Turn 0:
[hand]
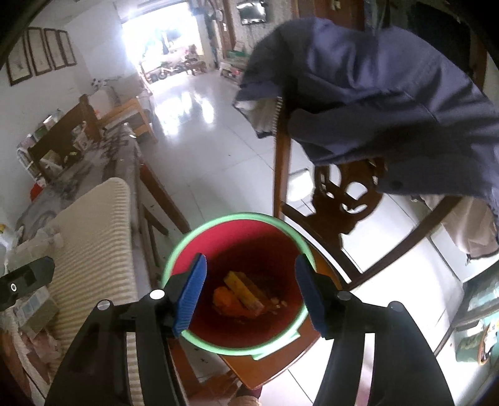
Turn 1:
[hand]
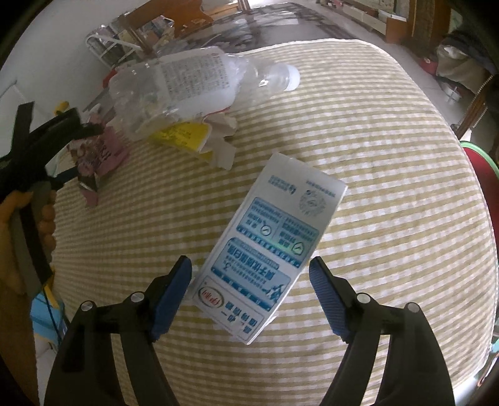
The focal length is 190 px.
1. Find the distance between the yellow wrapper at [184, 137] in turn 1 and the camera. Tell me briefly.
I'd estimate 155 mm.
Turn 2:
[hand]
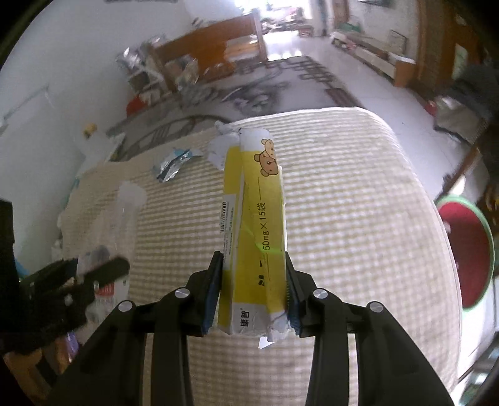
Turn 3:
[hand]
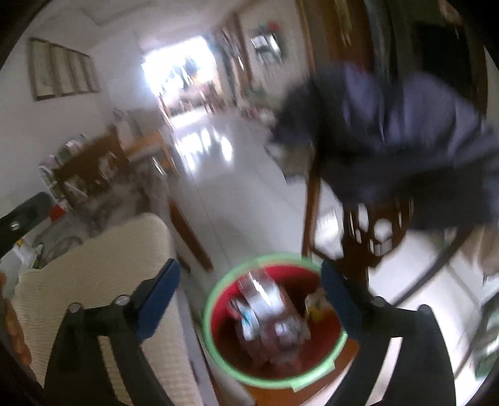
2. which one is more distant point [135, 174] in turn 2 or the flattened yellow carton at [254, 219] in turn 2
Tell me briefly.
It would be point [135, 174] in turn 2.
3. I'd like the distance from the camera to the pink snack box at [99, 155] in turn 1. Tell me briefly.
203 mm from the camera.
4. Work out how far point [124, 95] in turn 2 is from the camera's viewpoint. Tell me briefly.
Roughly 759 mm from the viewpoint.
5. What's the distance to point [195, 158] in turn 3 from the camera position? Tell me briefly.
About 2439 mm.
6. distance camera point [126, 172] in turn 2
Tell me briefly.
That's 371 mm.
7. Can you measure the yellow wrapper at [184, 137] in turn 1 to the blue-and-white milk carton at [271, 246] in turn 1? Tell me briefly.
It's about 122 mm.
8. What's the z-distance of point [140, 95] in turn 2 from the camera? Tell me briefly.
Roughly 801 mm from the viewpoint.
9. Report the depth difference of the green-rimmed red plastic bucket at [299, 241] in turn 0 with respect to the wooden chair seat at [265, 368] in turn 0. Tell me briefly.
Depth difference is -64 mm.
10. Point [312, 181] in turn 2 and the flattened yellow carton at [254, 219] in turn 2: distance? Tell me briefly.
That's roughly 165 mm.
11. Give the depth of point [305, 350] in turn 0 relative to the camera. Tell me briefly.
Roughly 373 mm from the viewpoint.
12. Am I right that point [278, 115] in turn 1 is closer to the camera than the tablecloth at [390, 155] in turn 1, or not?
No
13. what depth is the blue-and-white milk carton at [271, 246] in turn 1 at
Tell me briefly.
I'd say 101 mm.
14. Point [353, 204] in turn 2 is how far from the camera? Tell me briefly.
204 mm from the camera.
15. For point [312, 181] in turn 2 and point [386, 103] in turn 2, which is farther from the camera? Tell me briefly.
Point [386, 103] in turn 2.
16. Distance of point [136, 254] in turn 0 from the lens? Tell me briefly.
Roughly 259 mm from the viewpoint.
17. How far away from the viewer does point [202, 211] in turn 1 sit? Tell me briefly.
About 163 mm from the camera.
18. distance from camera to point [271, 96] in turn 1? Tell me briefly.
It's roughly 177 mm from the lens.
